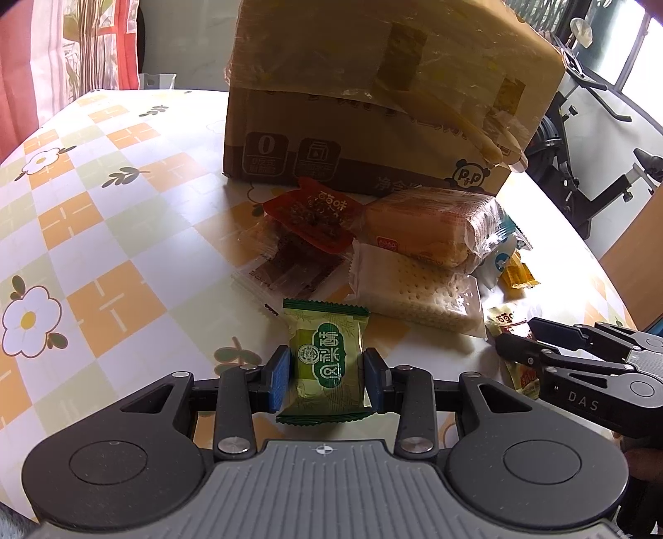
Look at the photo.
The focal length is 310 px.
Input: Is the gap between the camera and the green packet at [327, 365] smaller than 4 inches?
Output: no
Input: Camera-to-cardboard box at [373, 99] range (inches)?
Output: ~8.0 inches
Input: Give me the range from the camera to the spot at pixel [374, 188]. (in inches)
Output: ~11.0 inches
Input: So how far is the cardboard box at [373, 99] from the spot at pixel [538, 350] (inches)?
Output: ~8.4 inches
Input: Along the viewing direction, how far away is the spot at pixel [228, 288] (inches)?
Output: ~7.3 inches
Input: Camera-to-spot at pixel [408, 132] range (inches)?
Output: ~9.1 inches
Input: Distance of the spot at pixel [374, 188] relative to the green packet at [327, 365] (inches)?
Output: ~7.5 inches
